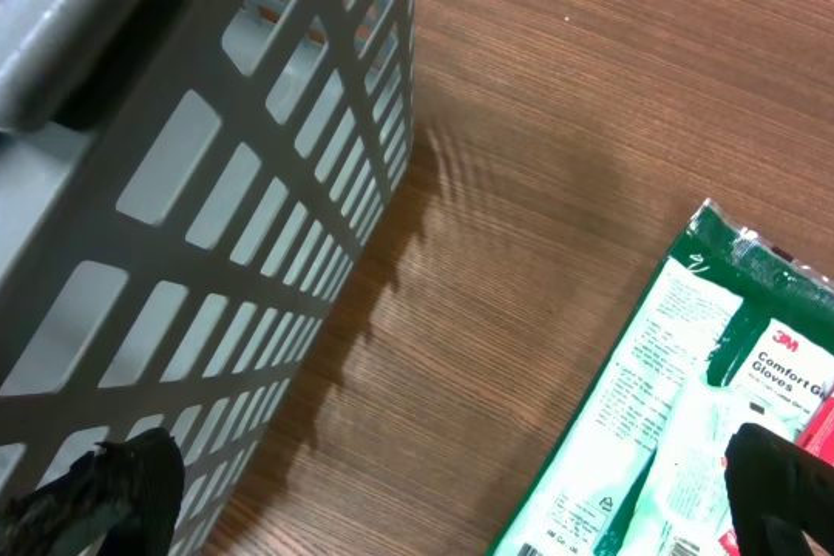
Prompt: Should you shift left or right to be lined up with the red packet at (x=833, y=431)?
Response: right

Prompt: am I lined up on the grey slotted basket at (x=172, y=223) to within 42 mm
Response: nope

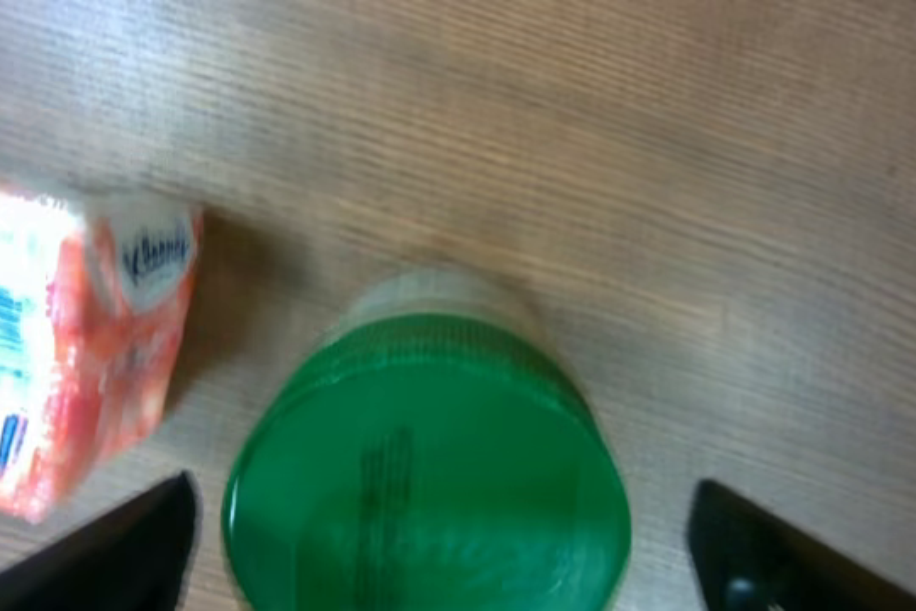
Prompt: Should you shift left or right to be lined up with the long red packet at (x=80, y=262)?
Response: left

